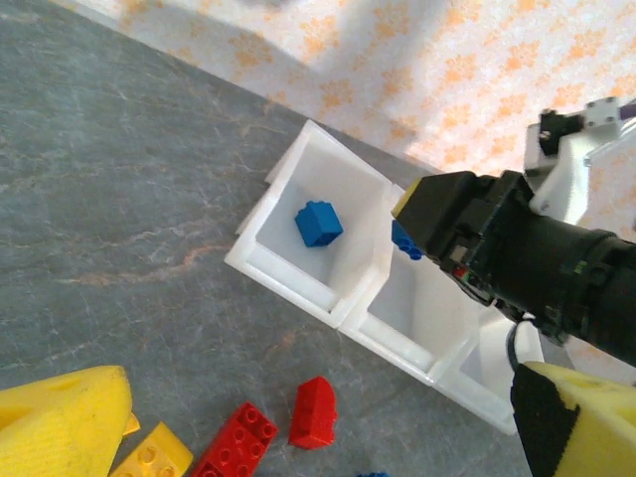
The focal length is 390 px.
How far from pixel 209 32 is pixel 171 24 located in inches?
1.75

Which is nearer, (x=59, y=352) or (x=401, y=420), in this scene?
(x=59, y=352)

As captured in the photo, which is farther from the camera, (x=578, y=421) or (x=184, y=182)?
(x=184, y=182)

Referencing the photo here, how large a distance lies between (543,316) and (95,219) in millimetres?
320

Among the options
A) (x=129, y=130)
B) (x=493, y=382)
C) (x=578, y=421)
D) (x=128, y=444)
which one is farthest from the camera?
(x=493, y=382)

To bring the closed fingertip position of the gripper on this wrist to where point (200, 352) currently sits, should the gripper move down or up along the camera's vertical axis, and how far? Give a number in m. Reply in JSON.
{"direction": "down", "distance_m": 0.053}

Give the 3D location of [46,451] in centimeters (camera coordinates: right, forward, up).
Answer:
(-4.9, 7.1, -3.9)

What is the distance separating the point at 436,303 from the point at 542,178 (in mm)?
233

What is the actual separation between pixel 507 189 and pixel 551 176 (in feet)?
0.125

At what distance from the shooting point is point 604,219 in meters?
0.704

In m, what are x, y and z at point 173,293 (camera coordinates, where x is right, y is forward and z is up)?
(-0.113, 0.315, -0.044)

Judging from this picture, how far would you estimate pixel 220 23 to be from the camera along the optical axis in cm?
47.6

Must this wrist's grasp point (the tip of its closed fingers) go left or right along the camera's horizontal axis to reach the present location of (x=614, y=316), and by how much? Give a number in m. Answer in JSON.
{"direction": "right", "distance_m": 0.139}

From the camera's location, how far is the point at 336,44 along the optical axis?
1.717 feet

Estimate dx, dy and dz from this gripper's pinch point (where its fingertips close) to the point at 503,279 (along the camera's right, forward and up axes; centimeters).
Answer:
(10.9, 13.1, 1.1)

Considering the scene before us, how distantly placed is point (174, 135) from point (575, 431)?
41.3 centimetres

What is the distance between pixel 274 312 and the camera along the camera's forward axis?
14.27 inches

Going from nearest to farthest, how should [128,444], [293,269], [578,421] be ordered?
[578,421]
[128,444]
[293,269]

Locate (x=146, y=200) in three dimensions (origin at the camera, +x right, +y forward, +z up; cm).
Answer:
(-14.8, 34.6, 3.5)

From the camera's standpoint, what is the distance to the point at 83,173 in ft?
1.067

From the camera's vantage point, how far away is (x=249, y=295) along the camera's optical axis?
356 mm

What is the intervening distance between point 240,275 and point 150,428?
146 mm

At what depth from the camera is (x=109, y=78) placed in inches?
15.61

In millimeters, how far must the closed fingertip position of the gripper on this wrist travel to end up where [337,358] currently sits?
293

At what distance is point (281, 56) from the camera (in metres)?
0.524

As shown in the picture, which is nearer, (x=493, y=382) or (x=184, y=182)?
(x=184, y=182)

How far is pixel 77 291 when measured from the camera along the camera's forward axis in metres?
0.275
